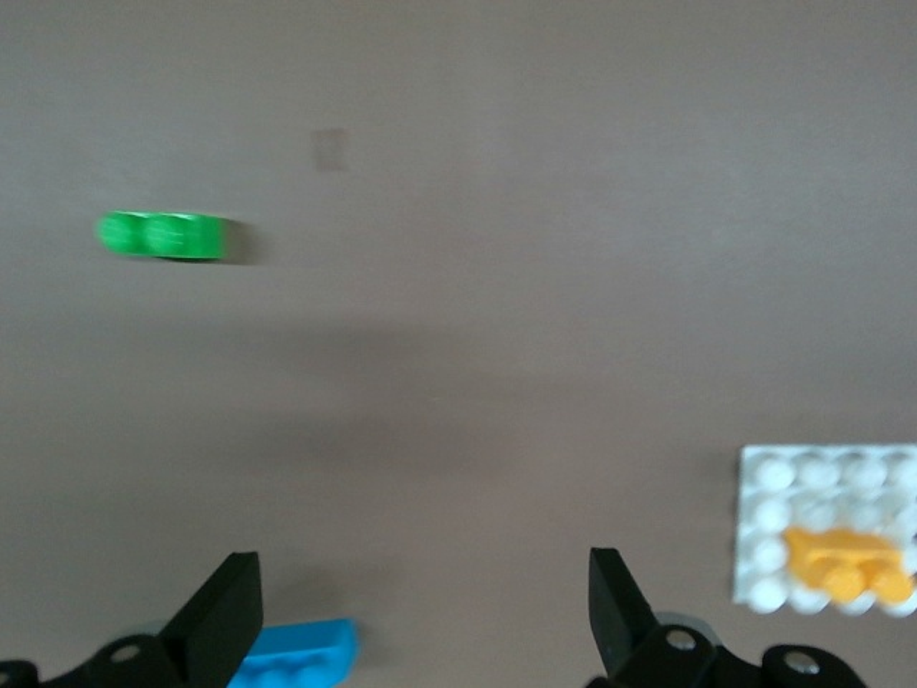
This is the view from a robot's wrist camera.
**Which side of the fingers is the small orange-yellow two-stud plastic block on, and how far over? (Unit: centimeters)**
Right: 28.5 cm

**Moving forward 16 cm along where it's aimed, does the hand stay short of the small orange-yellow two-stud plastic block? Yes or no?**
Yes

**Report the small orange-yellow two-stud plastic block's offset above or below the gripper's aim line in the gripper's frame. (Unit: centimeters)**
Down: 11.2 cm

